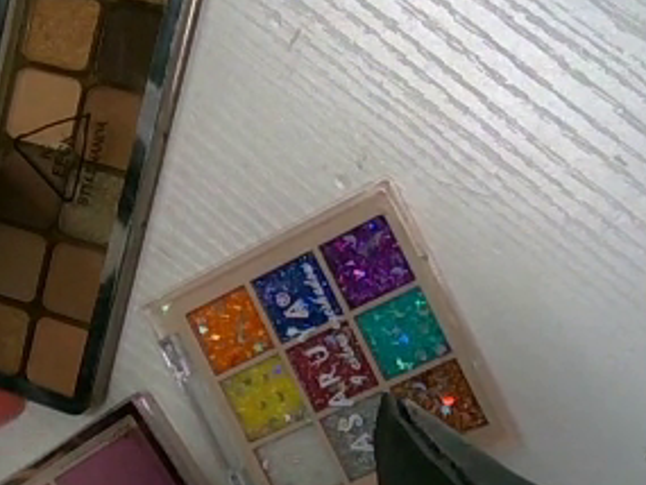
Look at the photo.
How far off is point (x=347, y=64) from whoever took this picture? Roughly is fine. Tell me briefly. Around 9in.
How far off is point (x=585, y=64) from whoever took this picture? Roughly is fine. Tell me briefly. Around 8in.
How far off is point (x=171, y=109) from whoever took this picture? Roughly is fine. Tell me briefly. Around 9in.
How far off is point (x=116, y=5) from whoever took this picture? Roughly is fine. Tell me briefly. Around 9in.
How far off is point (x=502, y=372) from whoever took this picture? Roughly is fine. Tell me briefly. Around 9in.
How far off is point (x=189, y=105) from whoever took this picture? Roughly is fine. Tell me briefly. Around 9in.
